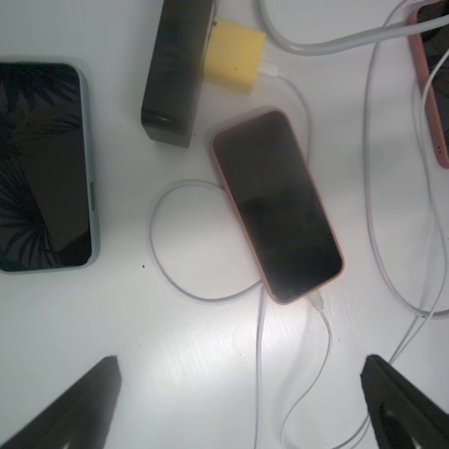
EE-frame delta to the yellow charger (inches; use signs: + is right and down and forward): [-0.2, -4.3, +6.5]
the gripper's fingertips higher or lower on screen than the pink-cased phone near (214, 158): lower
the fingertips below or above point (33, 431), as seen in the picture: above
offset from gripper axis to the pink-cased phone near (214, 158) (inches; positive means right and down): [-0.8, -1.5]
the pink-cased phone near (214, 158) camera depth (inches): 8.3
